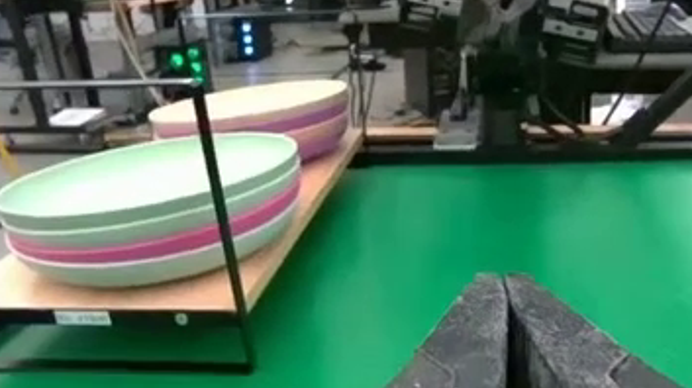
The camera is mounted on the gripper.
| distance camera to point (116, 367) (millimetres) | 423 |
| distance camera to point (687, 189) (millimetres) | 591 |
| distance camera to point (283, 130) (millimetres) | 593 |
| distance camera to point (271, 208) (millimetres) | 436 |
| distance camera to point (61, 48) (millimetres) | 4420 |
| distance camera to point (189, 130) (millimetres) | 594 |
